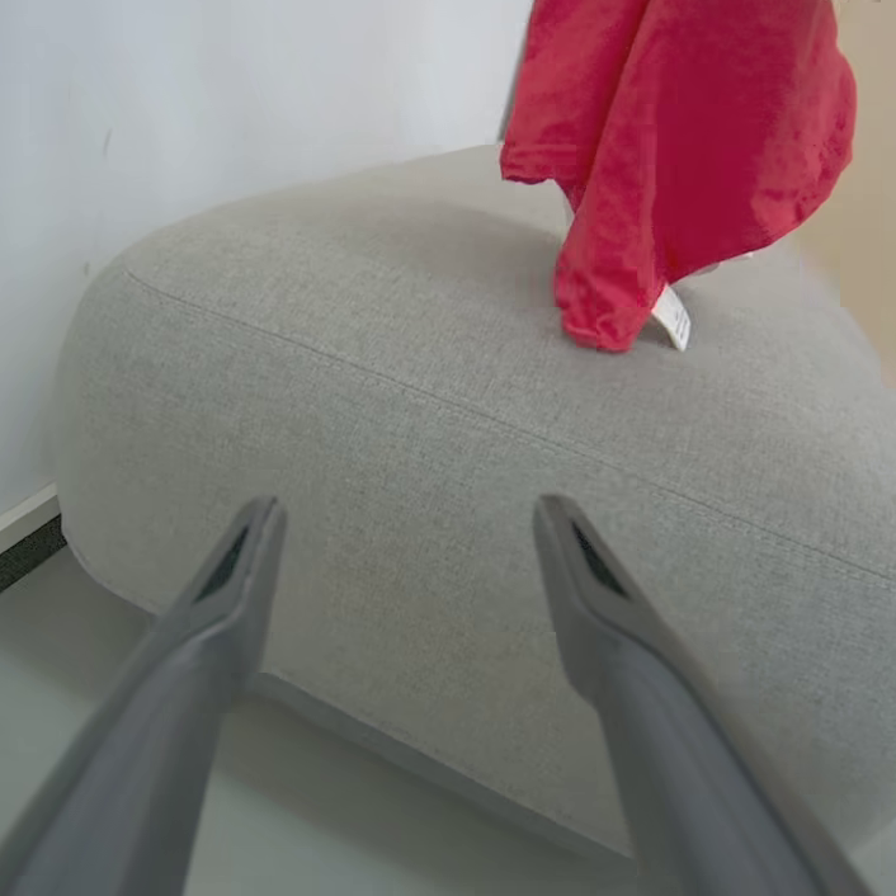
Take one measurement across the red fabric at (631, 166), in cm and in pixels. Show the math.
Actual size ~ 17.4 cm
Endpoints: (501, 166), (844, 166)
Apparent size = 844 - 501 = 343 px
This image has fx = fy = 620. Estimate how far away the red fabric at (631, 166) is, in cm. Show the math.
Depth = focal length * actual size / apparent size = 620 * 17.4 / 343 = 31.5 cm
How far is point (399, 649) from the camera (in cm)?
34.9
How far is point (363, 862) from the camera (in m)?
0.43
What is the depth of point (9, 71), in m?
0.38
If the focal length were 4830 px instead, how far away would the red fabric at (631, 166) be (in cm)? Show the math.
Depth = focal length * actual size / apparent size = 4830 * 17.4 / 343 = 245.0 cm
